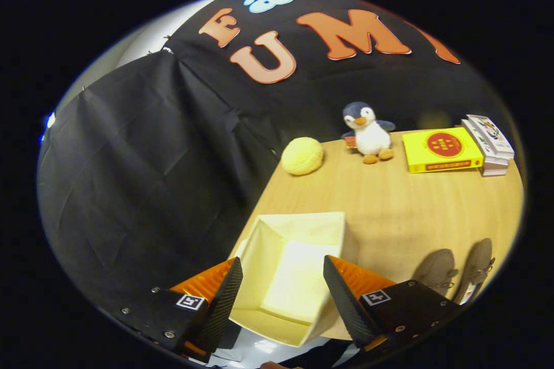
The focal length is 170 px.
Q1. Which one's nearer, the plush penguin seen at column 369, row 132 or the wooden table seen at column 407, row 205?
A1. the wooden table

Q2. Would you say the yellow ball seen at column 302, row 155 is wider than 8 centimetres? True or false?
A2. true

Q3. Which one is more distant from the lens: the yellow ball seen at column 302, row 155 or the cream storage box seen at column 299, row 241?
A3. the yellow ball

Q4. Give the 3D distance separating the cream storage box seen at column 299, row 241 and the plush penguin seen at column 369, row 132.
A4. 18 inches

